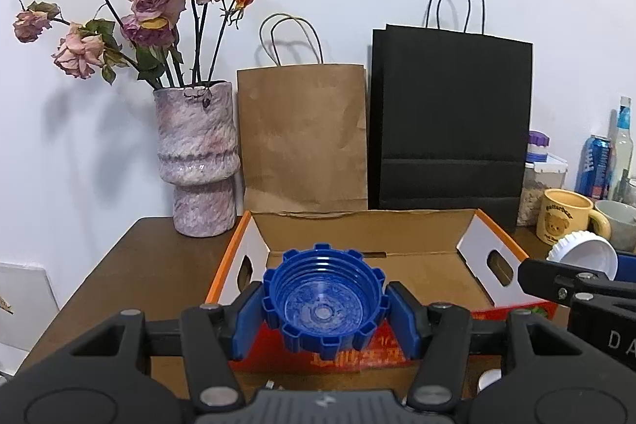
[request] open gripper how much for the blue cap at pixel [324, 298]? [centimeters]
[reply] My estimate is 4.9 cm.
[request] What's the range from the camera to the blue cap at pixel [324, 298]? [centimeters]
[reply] Approximately 15.3 cm.
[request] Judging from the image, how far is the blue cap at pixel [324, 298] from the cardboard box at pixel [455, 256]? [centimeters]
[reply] ~40.8 cm
